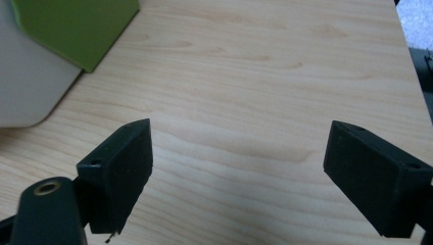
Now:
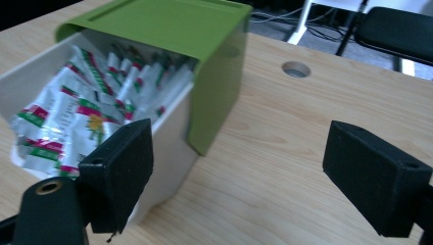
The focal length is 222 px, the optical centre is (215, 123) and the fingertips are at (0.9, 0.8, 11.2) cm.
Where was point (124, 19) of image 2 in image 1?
out of view
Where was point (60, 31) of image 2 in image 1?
out of view
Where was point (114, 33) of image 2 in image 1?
out of view
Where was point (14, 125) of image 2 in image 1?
out of view
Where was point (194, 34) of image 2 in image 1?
out of view
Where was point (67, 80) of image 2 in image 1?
out of view
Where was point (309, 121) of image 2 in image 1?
[221, 22]
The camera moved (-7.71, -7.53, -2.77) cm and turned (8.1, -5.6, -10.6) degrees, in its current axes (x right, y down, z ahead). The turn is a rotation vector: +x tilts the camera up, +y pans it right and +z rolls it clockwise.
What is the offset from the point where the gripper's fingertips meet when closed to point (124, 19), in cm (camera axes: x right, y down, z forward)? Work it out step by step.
Same point in image 1: out of view, so can't triangulate
Depth by eye ≈ 21.4 cm
Right of the camera = (x - centre x) · depth / focal length = (124 - 215) · 21.4 / 222 = -8.8 cm
Down from the camera = (y - centre y) · depth / focal length = (19 - 123) · 21.4 / 222 = -10.0 cm
Offset = (right, down, depth) - fingertips = (-8.8, -10.0, 21.4) - (0.9, 0.8, 11.2) = (-9.7, -10.8, 10.2) cm
Between the fingers? no
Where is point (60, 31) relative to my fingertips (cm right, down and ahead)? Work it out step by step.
Same point in image 1: out of view, so can't triangulate
Depth by eye ≈ 19.7 cm
Right of the camera ≈ -13.9 cm
Down from the camera ≈ -8.3 cm
Offset = (right, down, depth) - fingertips = (-13.9, -8.3, 19.7) - (0.9, 0.8, 11.2) = (-14.8, -9.1, 8.5) cm
Between the fingers? no
